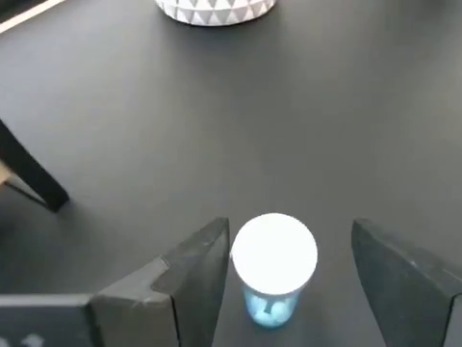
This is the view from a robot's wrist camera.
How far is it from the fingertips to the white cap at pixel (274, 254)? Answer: Looks like 0.012 m.
